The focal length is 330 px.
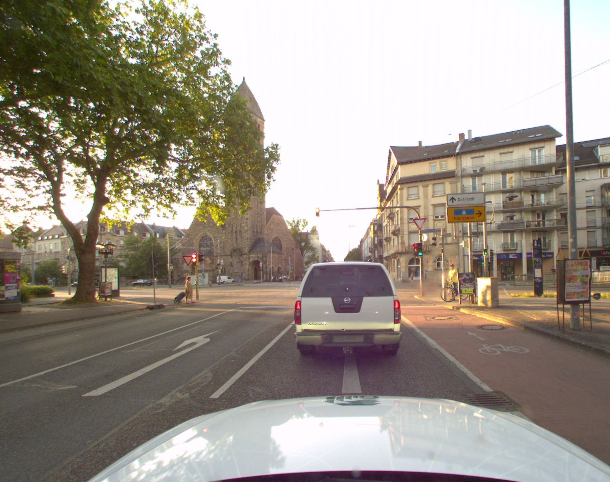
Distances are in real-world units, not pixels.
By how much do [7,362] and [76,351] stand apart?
3.51 feet

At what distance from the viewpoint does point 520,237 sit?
41.9 meters

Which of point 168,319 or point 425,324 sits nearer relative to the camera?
point 425,324

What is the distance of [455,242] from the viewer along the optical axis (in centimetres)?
4564

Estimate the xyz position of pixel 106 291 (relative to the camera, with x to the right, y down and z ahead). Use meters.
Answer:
(-12.80, 3.42, 23.32)

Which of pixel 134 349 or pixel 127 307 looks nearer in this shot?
pixel 134 349

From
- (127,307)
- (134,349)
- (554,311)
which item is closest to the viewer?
(134,349)

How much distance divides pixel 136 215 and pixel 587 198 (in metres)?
53.6

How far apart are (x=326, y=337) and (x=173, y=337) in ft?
16.9

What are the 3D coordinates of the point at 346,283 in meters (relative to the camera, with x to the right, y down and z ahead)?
(0.78, 0.77, 5.87)

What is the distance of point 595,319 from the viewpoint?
289 inches

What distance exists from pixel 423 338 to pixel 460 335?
0.84 m

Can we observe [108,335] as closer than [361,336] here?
No

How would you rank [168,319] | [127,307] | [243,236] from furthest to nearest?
[243,236], [127,307], [168,319]

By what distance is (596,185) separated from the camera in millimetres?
40590

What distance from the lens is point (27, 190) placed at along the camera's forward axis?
25251 millimetres

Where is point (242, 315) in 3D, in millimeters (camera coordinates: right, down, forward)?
(-2265, 2797, 12501)

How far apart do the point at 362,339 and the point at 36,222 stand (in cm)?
2871

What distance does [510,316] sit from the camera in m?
8.13

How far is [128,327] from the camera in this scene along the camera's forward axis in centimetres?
1171

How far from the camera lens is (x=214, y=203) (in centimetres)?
2545

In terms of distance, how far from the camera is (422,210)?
4867 centimetres

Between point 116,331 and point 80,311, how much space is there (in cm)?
765
